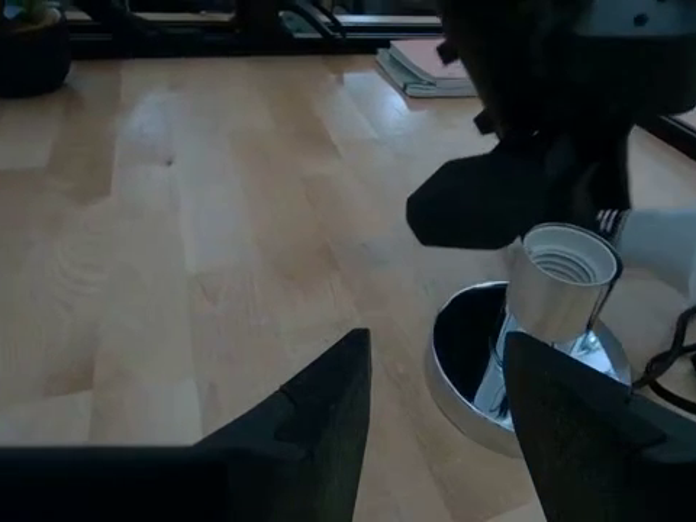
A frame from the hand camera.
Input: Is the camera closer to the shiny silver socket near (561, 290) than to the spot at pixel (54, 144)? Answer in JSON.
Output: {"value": true}
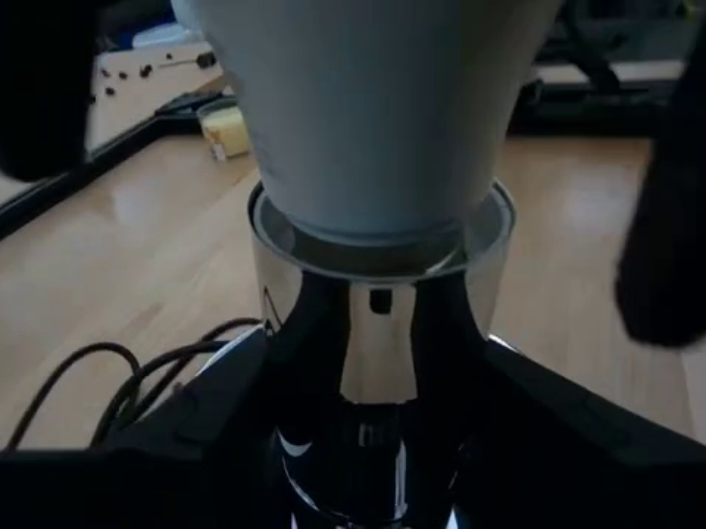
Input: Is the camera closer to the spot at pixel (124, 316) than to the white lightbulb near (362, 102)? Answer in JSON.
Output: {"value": false}
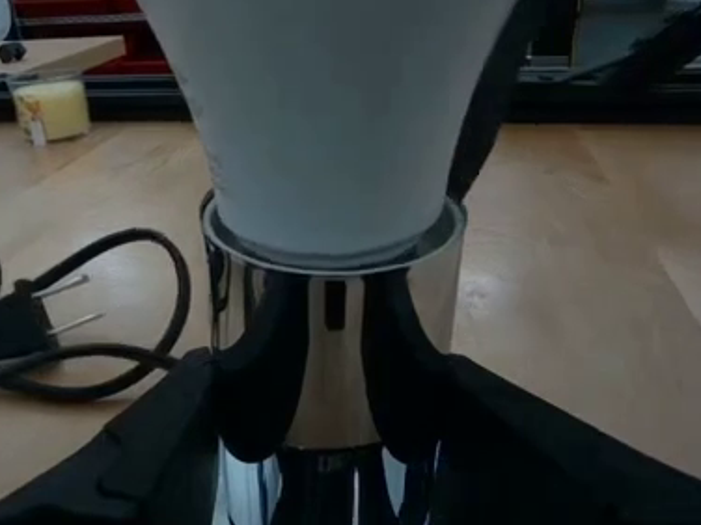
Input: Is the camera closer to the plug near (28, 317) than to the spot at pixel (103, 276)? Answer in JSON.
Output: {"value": true}
